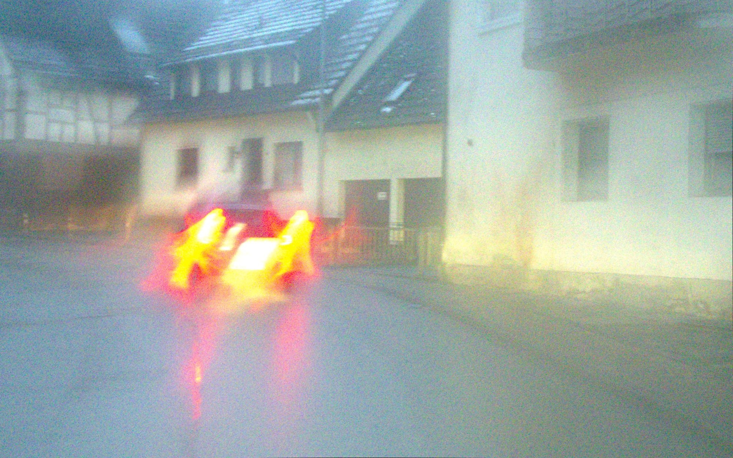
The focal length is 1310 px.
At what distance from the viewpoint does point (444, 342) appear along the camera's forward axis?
14302 millimetres

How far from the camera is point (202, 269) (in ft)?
64.3

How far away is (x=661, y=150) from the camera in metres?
17.5

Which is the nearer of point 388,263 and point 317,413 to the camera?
point 317,413

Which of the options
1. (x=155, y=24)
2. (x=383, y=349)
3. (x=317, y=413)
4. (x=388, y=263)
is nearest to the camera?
(x=317, y=413)

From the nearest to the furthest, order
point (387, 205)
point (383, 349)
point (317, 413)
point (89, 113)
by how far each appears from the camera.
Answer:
1. point (317, 413)
2. point (383, 349)
3. point (387, 205)
4. point (89, 113)

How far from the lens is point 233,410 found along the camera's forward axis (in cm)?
938

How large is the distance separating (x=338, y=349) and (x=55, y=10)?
114 ft

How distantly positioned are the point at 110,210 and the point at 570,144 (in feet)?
90.8

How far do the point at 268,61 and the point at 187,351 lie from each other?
26.0m

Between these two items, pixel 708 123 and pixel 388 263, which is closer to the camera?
pixel 708 123

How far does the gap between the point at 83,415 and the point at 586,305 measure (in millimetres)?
10741

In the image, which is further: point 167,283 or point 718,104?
point 167,283

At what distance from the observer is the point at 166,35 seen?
4839cm

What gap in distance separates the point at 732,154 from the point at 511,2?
6.32 meters

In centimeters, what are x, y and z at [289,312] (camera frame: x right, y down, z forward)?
(-112, 132, 1976)

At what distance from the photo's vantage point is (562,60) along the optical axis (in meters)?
18.3

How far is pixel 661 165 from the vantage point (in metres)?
17.5

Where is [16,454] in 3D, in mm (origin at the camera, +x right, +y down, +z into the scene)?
(-2061, 1356, 7752)

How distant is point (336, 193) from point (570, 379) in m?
24.1

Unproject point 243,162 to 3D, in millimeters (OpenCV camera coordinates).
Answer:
(-3618, -1859, 39230)

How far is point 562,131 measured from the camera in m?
19.9

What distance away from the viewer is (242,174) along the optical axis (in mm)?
39130
